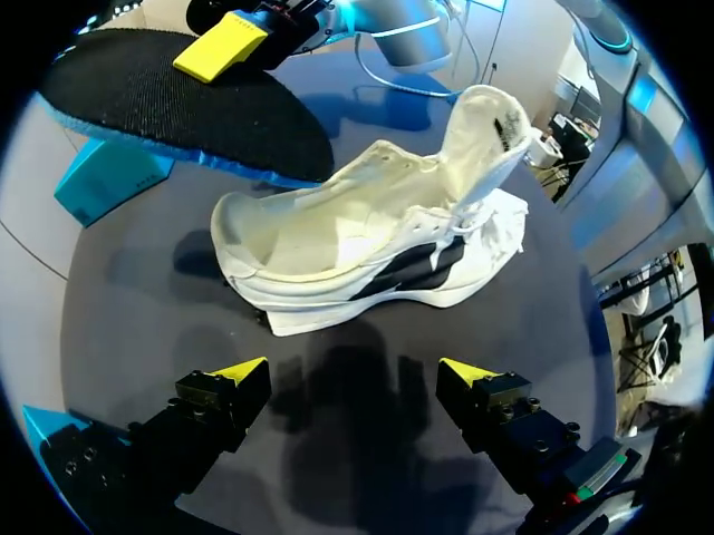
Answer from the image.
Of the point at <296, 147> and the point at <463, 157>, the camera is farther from the point at <463, 157>.
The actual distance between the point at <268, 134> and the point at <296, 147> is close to 1.3 centimeters.
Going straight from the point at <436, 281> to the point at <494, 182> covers 9.5 centimeters.
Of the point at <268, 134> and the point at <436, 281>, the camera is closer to the point at <268, 134>.
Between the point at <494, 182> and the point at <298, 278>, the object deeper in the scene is the point at <298, 278>.
